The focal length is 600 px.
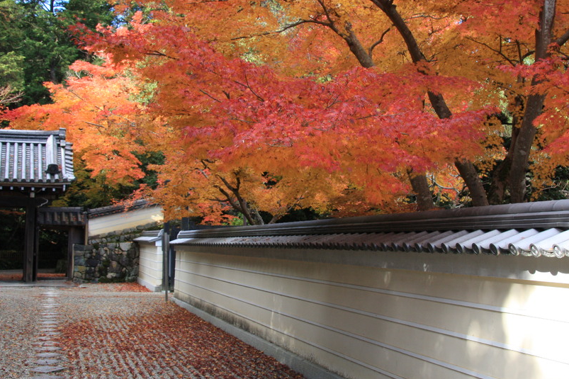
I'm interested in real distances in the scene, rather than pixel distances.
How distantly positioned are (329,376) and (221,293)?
5.22 m

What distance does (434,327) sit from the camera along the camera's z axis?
494 centimetres

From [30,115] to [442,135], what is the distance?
24.9m

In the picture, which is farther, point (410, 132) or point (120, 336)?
point (120, 336)

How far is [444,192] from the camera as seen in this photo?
13.3 metres

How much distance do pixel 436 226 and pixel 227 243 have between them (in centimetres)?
615

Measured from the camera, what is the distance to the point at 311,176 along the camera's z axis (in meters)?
10.1

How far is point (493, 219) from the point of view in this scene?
435 centimetres

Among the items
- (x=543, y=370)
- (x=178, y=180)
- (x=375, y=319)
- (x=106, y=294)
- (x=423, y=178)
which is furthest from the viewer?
(x=106, y=294)

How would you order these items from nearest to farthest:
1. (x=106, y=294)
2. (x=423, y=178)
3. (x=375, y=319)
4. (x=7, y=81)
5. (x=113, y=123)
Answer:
1. (x=375, y=319)
2. (x=423, y=178)
3. (x=106, y=294)
4. (x=113, y=123)
5. (x=7, y=81)

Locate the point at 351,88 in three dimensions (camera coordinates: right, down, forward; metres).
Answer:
(0.73, -1.10, 6.53)

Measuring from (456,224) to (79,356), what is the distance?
19.2ft

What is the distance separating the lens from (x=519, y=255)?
12.8 feet

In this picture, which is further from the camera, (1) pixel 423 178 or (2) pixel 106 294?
(2) pixel 106 294

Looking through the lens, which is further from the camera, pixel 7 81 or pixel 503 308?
pixel 7 81

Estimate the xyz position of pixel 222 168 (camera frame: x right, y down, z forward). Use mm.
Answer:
(-994, -328, 9577)

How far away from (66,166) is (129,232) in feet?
18.5

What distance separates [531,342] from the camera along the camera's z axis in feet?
12.8

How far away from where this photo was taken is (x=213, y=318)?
1178cm

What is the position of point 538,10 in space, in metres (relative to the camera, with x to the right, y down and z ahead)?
(2.99, -2.11, 7.02)

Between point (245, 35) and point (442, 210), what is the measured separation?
479cm

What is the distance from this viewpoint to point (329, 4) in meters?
8.45

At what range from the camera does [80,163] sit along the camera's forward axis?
26.4 meters
